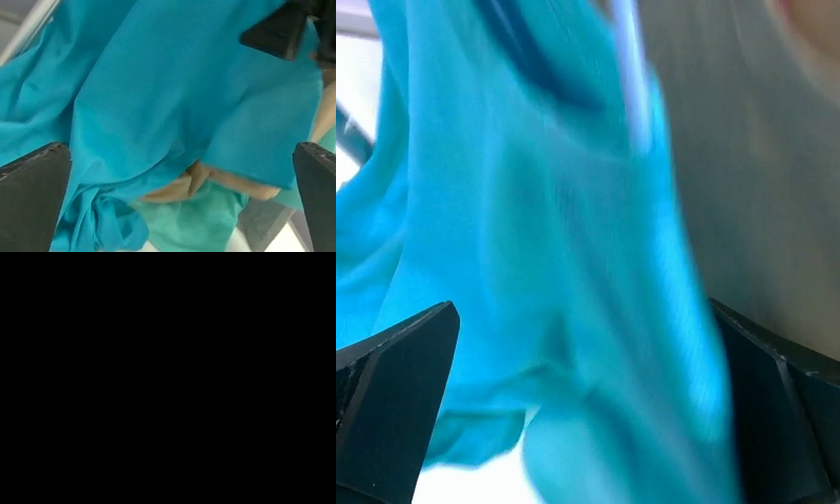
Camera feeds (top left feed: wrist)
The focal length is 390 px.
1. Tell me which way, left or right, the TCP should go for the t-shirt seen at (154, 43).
To reach the t-shirt seen at (154, 43), the hand has to go left.
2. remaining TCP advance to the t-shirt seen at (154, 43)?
The fingertips would draw level with the t-shirt seen at (154, 43) after a forward move of 0.297 m.
